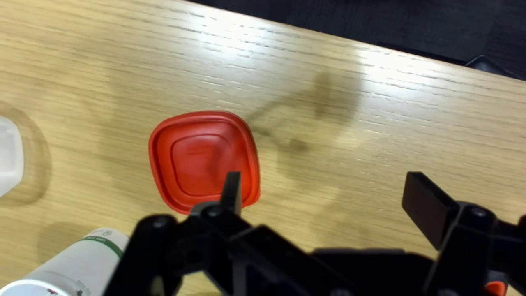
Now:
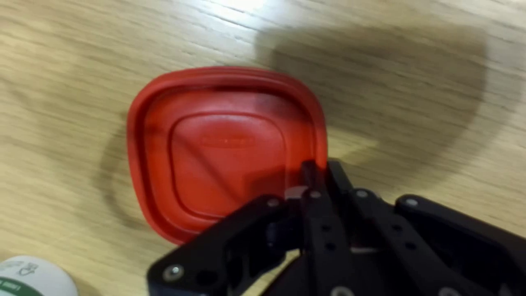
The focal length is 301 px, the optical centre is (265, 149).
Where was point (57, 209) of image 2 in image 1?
[122, 194]
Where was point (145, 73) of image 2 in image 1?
[169, 112]
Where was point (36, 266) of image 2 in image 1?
[111, 231]
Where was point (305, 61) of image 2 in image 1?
[251, 98]
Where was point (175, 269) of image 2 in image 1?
on the gripper
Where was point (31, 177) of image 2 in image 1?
[108, 176]
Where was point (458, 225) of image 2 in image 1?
on the gripper
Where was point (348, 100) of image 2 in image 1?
[276, 116]
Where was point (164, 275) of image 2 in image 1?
on the gripper
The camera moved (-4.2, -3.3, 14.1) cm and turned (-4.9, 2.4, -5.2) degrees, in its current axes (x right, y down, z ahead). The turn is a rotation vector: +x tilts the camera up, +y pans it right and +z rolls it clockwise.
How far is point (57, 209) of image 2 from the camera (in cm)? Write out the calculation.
Same point in image 1: (122, 194)
Lens distortion: small
With the camera's turn undone = (122, 194) rotated by (4.9, -2.4, 5.2) degrees = (105, 155)
Disparity in y = 155 - 209 = -54 px
Pixels from centre = 155 - 149 = 6 px
Depth = (focal length * move down - pixels from centre * move ahead) / disparity = (301 * (-3.3) - 6 * 14.1) / (-54) = (-993.3 - 84.6) / (-54) = -1077.9 / (-54) = 20.0 cm
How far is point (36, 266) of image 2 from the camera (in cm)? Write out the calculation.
Same point in image 1: (111, 231)
Lens distortion: small
With the camera's turn undone = (111, 231) rotated by (4.9, -2.4, 5.2) degrees = (92, 191)
Disparity in y = 191 - 266 = -75 px
Pixels from centre = 191 - 149 = 42 px
Depth = (focal length * move down - pixels from centre * move ahead) / disparity = (301 * (-3.3) - 42 * 14.1) / (-75) = (-993.3 - 592.2) / (-75) = -1585.5 / (-75) = 21.1 cm
